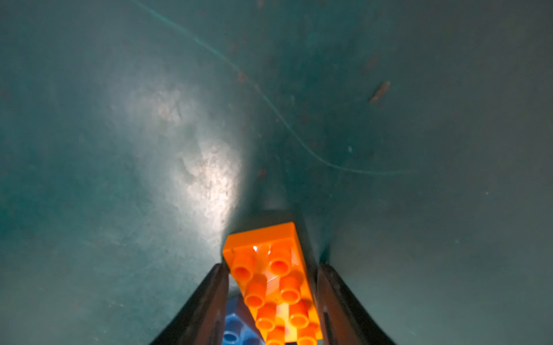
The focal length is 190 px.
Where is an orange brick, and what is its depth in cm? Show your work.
Position in the image: (262, 253)
Edge pixels: (243, 296), (307, 280)
Apparent size = sqrt((307 - 243)**2 + (296 - 280)**2) = 66 px
Real size ~ 2.8 cm
Distance = focal length * real size / apparent size = 190 * 2.8 / 66 = 8.1 cm
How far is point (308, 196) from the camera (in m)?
0.080
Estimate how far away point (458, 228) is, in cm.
8.0
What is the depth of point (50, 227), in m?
0.101
